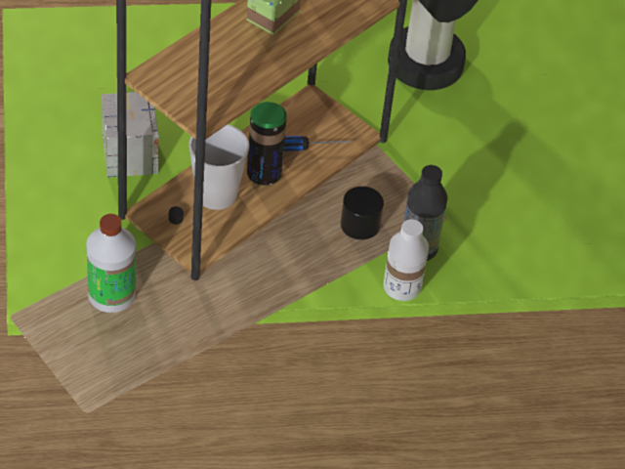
Prompt: Find the distance between the cap at pixel (176,215) and the camera.
Response: Roughly 2.86 meters from the viewpoint.

Prompt: Find the distance between the cylinder at pixel (361,212) and the camera.
Response: Roughly 2.85 meters from the viewpoint.

Prompt: Find the distance between point (256,120) and the camera.
Response: Roughly 2.83 meters from the viewpoint.

Prompt: Find the distance between the can at pixel (266,143) and the camera.
Response: Roughly 2.85 meters from the viewpoint.

Prompt: Find the distance between point (447,21) and the camera.
Response: Roughly 2.99 meters from the viewpoint.

Prompt: Find the distance between the bottle at pixel (406,262) and the camera.
Response: Roughly 2.75 meters from the viewpoint.

